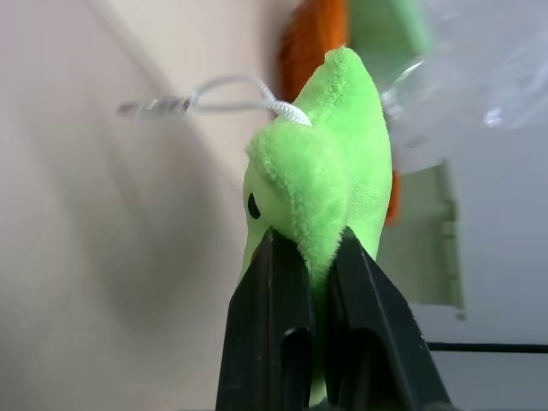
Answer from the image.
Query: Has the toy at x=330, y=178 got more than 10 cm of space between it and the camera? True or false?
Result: false
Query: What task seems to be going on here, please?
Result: The gripper seems to be picking up or moving a green plush toy with a cord loop.
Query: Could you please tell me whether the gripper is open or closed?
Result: The gripper is closed around a soft green item.
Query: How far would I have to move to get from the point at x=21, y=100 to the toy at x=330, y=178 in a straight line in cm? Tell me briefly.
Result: Between the point at x=21, y=100 and the toy at x=330, y=178, the distance is 11.2 cm.
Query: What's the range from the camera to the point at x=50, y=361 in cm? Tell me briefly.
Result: The point at x=50, y=361 sits 11.2 cm from the camera.
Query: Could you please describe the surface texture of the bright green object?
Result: It has a soft, fuzzy, plush texture.
